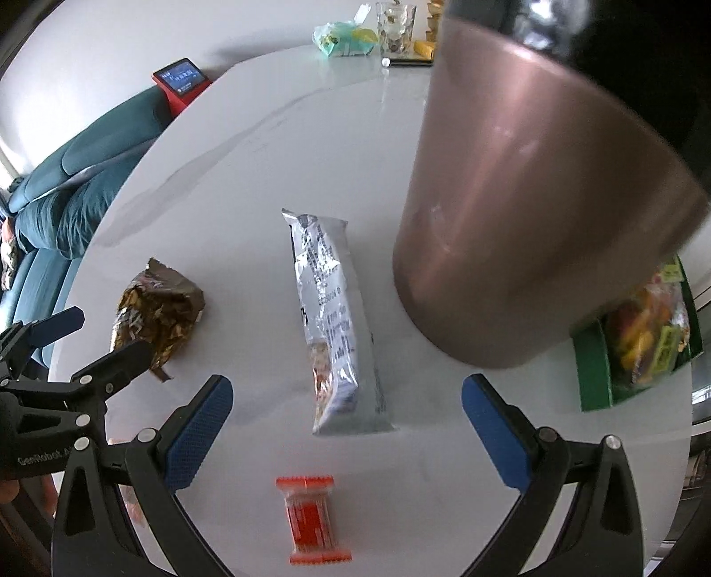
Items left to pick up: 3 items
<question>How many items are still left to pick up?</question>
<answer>There are 3 items left to pick up.</answer>
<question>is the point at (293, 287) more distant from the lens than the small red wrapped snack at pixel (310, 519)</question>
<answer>yes</answer>
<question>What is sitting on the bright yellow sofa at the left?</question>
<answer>The sofa is teal, not yellow.</answer>
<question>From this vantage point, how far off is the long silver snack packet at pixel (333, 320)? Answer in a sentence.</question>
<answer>I'd say 15 centimetres.</answer>
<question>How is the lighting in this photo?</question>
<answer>Bright and fairly even</answer>
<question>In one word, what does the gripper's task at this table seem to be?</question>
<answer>Tidying</answer>
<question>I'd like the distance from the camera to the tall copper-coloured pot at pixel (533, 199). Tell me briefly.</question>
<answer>Looks like 6 centimetres.</answer>
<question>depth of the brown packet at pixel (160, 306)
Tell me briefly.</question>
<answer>Depth: 15 centimetres.</answer>
